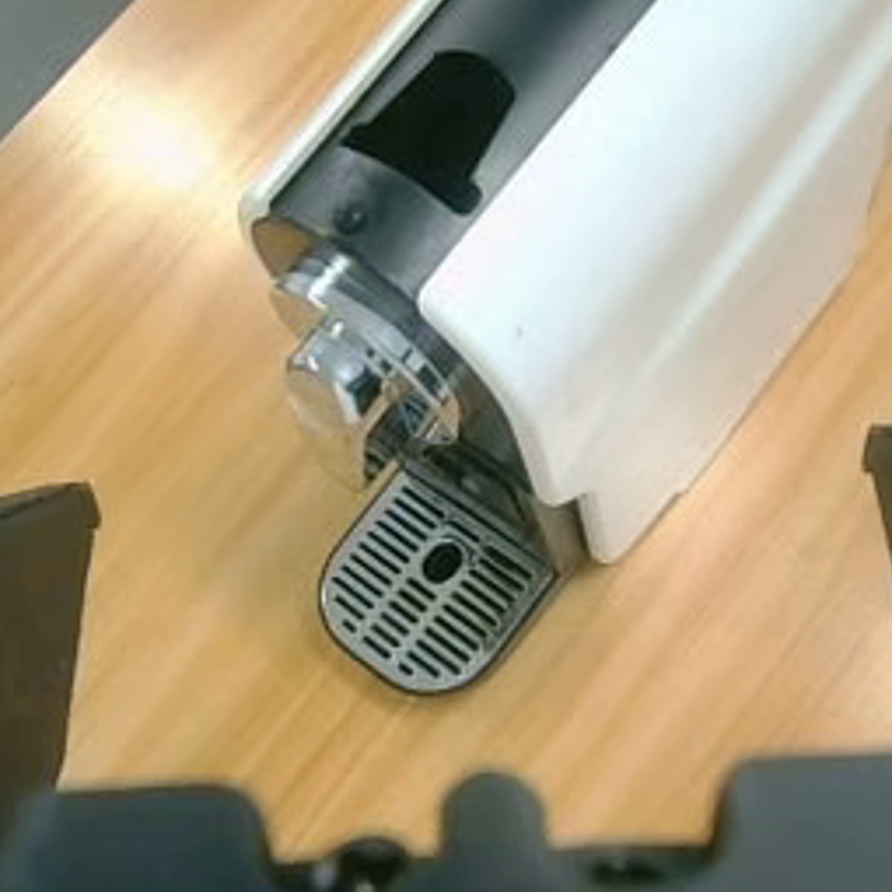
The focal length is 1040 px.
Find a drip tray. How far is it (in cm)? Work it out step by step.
Pixel: (435, 582)
Endpoints: (349, 530), (506, 648)
Apparent span = √((506 - 349)² + (648 - 530)²) = 196 px
Real span ≈ 8.3 cm
Distance = focal length · real span / apparent span = 1040 · 8.3 / 196 = 44.0 cm
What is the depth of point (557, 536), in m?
0.379
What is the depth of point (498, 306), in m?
0.244
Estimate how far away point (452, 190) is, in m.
0.247
